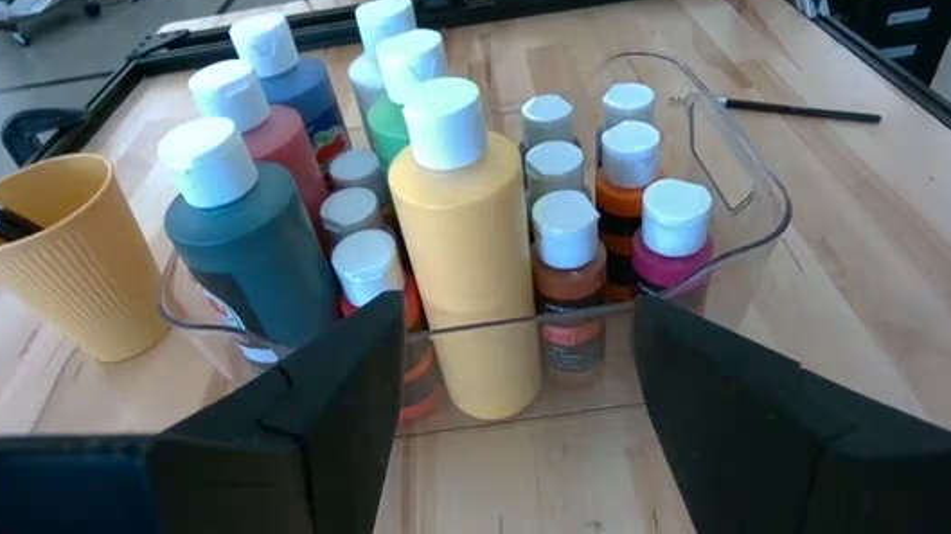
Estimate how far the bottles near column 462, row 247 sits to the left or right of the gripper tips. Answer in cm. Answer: 1.2 centimetres left.
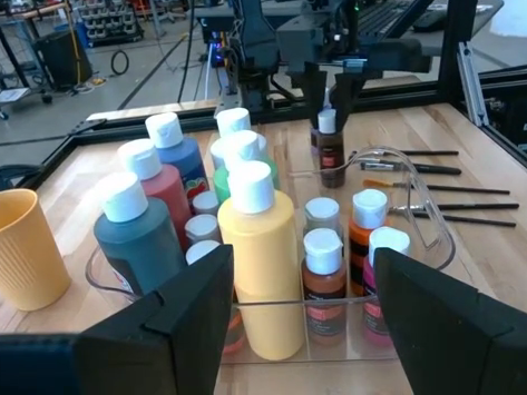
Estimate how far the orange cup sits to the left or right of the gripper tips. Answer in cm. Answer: 24.3 centimetres left.
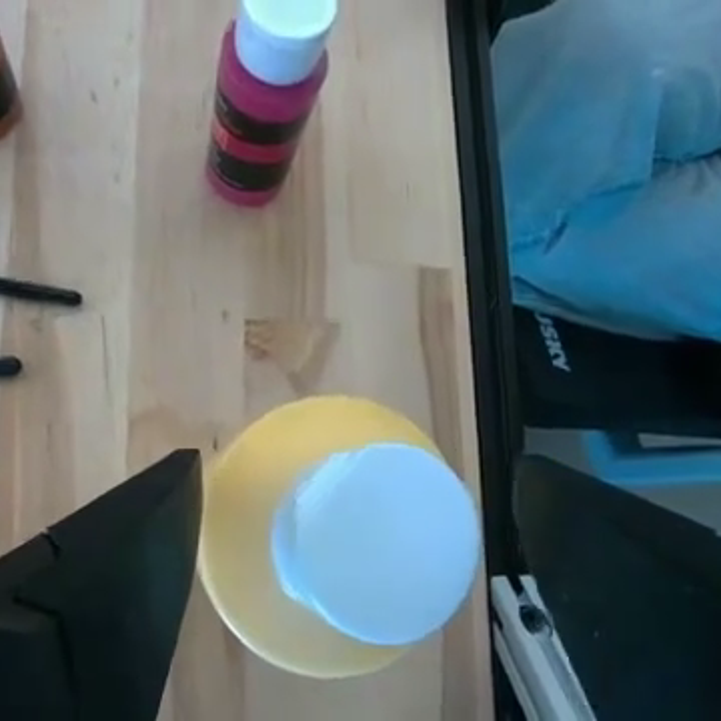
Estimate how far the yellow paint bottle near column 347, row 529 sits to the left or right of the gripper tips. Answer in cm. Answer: 0.4 centimetres left.
